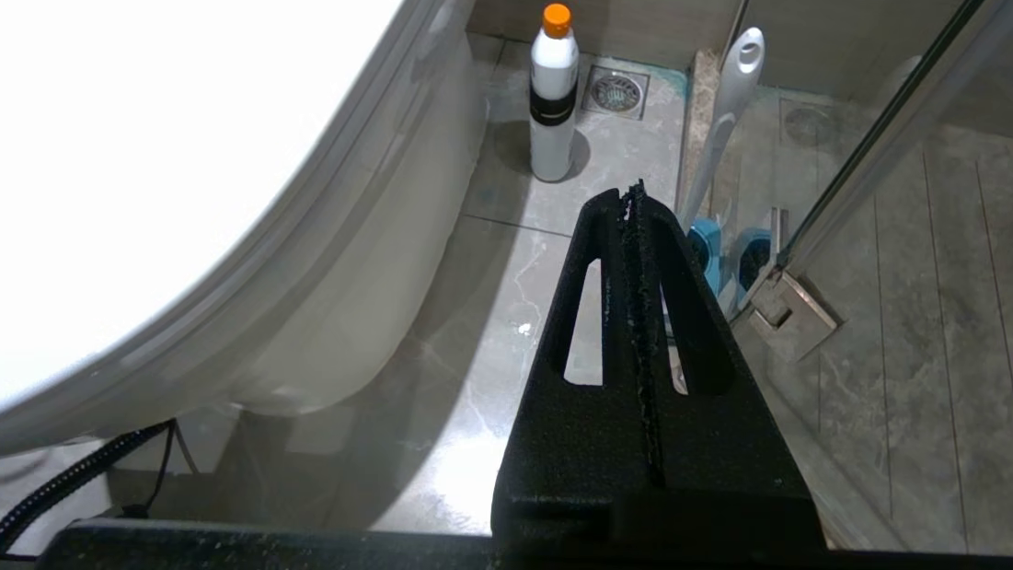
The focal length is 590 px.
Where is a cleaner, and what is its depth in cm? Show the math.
Position in the image: (552, 95)
Endpoints: (530, 91), (576, 92)
Span in the image = sqrt((576 - 530)**2 + (92 - 91)**2) = 46 px
Actual span ~ 5.8 cm
Distance from the camera = focal length * actual span / span in the image = 590 * 5.8 / 46 = 74.4 cm
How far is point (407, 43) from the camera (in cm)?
44.9
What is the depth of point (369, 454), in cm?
68.6
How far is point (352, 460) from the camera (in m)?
0.682
